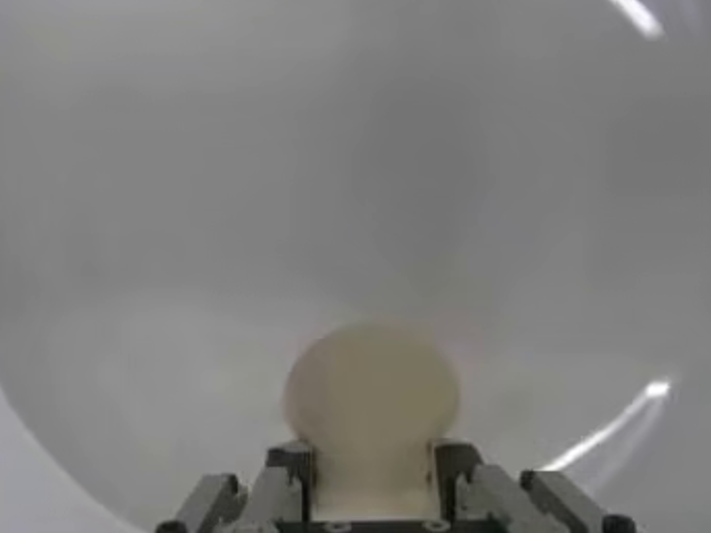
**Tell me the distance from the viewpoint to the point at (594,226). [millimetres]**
approximately 302 millimetres

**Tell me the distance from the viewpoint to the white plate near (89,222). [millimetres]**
approximately 267 millimetres

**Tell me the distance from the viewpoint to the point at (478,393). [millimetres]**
approximately 300 millimetres

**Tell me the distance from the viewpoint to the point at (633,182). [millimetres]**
approximately 301 millimetres

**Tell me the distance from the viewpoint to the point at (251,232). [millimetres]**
approximately 281 millimetres

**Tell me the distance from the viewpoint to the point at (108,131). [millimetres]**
approximately 266 millimetres

